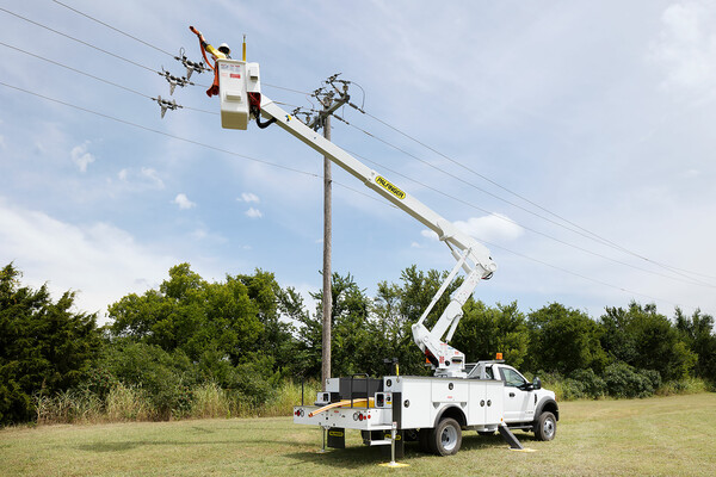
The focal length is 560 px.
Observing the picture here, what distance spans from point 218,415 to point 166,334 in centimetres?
1989

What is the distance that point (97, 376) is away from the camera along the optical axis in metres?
16.8

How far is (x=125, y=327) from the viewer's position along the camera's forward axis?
38812 mm

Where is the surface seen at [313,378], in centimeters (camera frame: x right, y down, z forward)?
(-214, 669, 2662)

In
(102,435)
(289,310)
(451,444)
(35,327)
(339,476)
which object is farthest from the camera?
(289,310)

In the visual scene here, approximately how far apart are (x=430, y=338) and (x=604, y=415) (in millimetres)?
11631

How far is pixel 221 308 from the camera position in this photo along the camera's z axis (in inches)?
1324

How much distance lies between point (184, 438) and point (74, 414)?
5.31 m

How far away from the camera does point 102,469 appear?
8.77 m

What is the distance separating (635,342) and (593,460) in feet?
107

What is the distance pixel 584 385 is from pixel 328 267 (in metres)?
22.2

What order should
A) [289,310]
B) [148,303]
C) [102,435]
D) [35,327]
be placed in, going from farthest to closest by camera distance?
[148,303] → [289,310] → [35,327] → [102,435]

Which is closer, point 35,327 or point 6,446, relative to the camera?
point 6,446

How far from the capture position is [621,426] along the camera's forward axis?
16.2 m

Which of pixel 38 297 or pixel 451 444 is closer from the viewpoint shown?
pixel 451 444

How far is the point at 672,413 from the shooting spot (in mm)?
21312

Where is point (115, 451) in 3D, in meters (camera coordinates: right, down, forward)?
(-4.54, 3.99, 10.44)

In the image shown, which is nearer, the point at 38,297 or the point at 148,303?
the point at 38,297

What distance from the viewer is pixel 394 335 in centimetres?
2356

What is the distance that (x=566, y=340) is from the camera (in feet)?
110

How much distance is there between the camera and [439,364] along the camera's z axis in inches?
493

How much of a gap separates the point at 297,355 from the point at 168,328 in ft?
44.6

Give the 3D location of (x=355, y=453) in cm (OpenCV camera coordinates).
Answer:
(-6, 415, 1075)
